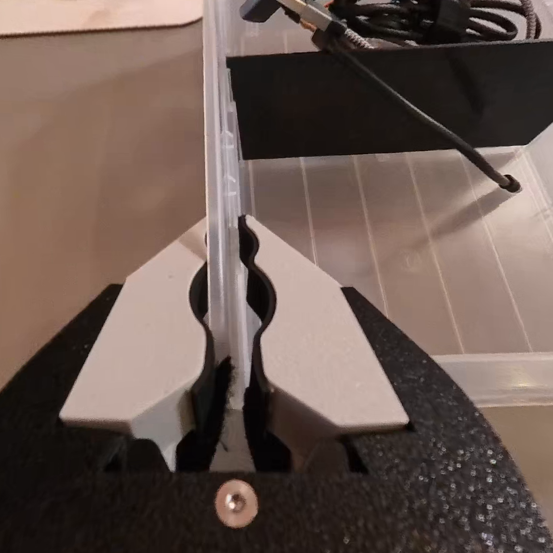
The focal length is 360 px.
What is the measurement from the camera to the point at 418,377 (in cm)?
7.8

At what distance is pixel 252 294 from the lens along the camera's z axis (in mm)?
107

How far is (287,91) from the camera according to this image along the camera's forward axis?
0.574 feet

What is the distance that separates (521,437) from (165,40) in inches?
13.73

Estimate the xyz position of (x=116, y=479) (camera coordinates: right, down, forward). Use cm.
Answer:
(-2.3, 2.9, 5.1)

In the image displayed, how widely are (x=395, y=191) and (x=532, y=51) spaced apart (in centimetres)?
8.8

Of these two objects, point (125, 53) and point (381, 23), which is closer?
point (381, 23)

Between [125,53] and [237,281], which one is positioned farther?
[125,53]

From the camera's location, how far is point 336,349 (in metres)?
0.081

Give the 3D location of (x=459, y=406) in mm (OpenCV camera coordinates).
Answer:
(33, 24, 73)

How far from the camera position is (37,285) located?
0.198 metres

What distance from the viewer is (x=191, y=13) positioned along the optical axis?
0.284 m

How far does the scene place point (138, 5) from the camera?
0.930ft

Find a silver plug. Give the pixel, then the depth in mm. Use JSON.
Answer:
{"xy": [300, 8], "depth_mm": 155}

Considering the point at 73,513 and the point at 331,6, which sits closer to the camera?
the point at 73,513

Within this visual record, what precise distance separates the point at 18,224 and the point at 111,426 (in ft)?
0.693

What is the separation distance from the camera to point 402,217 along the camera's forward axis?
0.226m

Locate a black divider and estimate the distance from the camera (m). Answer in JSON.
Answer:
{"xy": [430, 94], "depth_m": 0.190}

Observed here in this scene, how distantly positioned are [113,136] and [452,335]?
24.8cm

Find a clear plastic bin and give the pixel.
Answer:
[499, 372]
